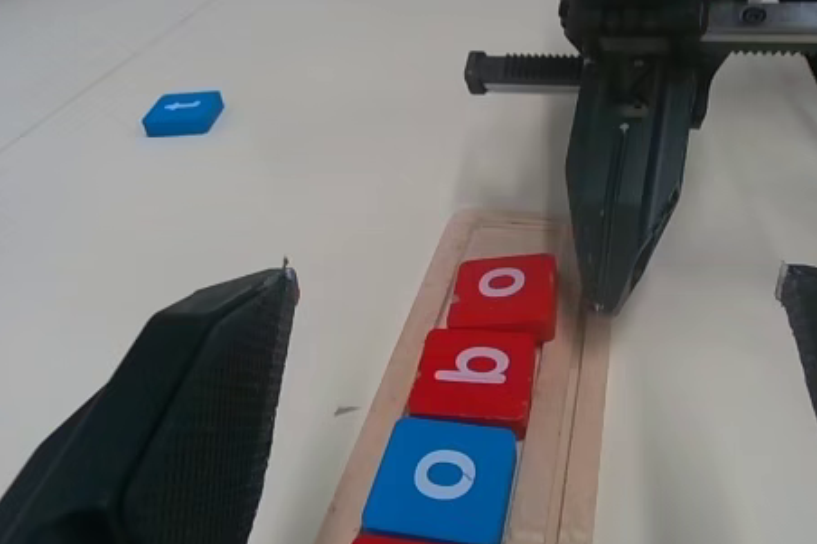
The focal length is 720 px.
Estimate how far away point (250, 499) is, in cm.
8.4
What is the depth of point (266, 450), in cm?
9.1
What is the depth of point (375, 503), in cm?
14.5
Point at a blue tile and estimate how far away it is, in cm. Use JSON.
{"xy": [440, 490], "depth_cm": 14.7}
